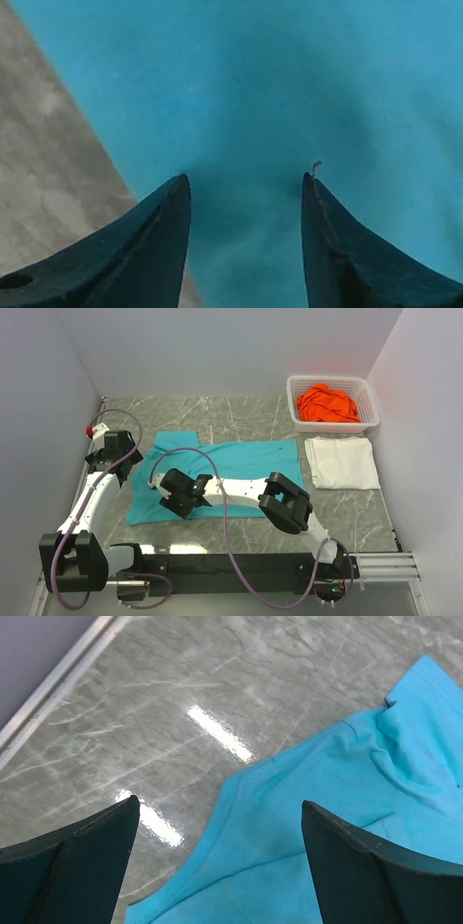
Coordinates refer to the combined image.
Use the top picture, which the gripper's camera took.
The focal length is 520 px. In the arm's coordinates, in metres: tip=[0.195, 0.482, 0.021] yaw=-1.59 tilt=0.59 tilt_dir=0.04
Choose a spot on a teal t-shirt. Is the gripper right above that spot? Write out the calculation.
Teal t-shirt: pixel (355, 9)
Where the gripper would land: (245, 179)
Gap right in the picture ≈ 0.030 m
Gap up in the picture ≈ 0.051 m
Picture right, in the arm's axes = (cos(yaw), sin(yaw)) = (cos(-1.59), sin(-1.59)) = (-0.019, -1.000)
Picture up, in the arm's axes = (-sin(yaw), cos(yaw)) = (1.000, -0.019)
Move = gap right × picture right + gap up × picture up = 0.030 × (-0.019, -1.000) + 0.051 × (1.000, -0.019) = (0.050, -0.031) m
New position = tip + move = (0.195, 0.482) + (0.050, -0.031) = (0.245, 0.451) m
Length of the move = √(0.050² + (-0.031)²) = 0.059 m
Lined up (within 0.02 m)? 0.059 ≥ 0.02, so no
